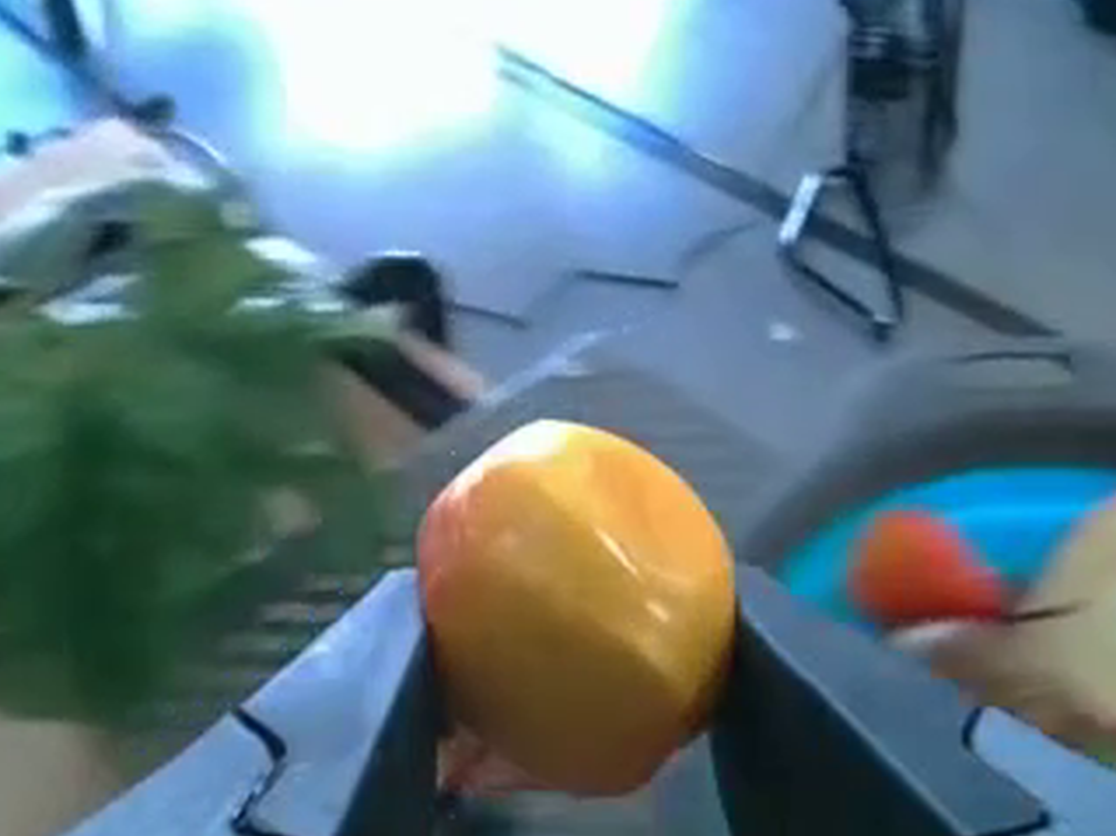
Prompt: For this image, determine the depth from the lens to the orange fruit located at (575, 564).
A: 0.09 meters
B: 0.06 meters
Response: A

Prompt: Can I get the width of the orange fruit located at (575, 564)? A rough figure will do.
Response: 0.03 meters

